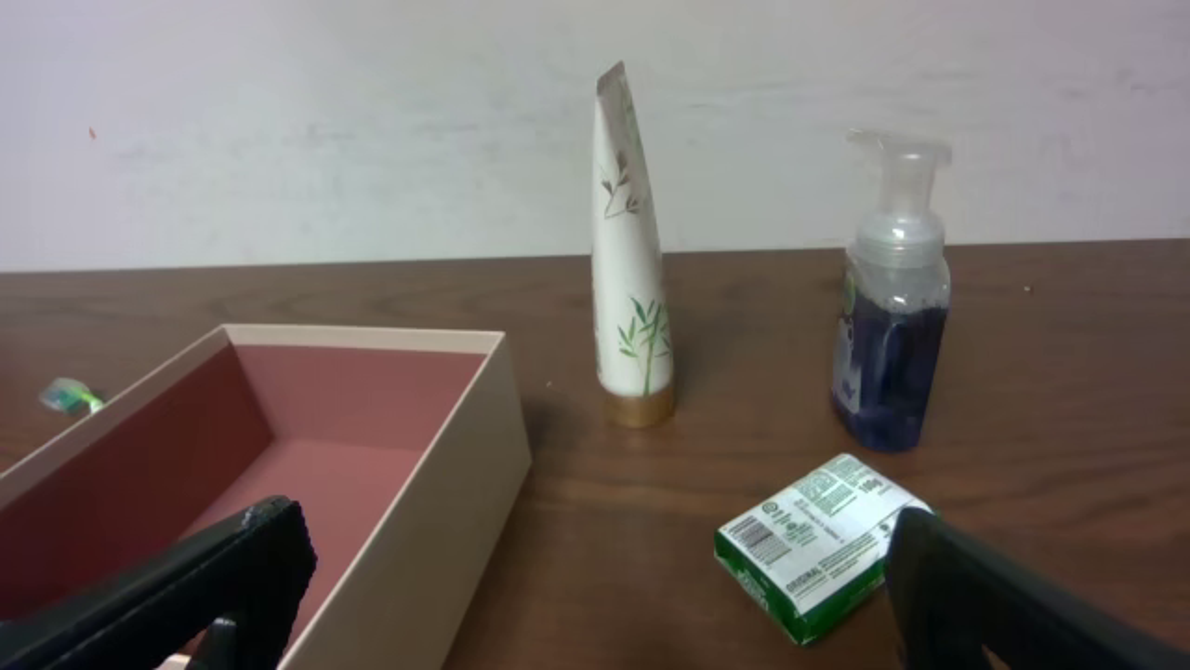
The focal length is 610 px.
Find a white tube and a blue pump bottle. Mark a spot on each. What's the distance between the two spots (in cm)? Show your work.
White tube: at (631, 263), depth: about 33.2 cm
Blue pump bottle: at (893, 317), depth: about 30.2 cm
Gap in the image plane: about 13.3 cm
Depth gap = 33.2 - 30.2 = 3.0 cm
Straight-line distance = sqrt(gap in the image plane^2 + depth gap^2) = sqrt(13.3^2 + 3.0^2) = 13.6 cm
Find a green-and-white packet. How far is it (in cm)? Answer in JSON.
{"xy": [819, 546], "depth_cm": 25.9}
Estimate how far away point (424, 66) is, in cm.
55.8
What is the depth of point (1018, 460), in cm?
32.4
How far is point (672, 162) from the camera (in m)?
0.564
